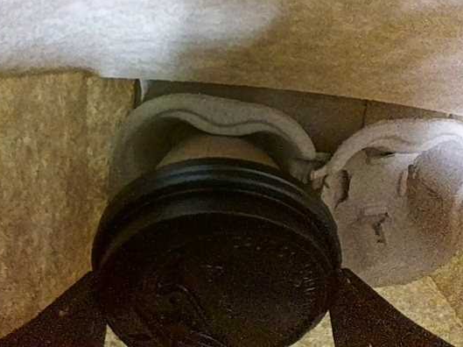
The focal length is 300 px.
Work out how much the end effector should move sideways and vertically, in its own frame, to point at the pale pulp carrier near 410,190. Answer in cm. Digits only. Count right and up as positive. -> [12.9, -2.0]
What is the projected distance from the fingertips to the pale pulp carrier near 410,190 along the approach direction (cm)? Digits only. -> 7.6
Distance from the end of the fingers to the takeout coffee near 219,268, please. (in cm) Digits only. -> 2.1
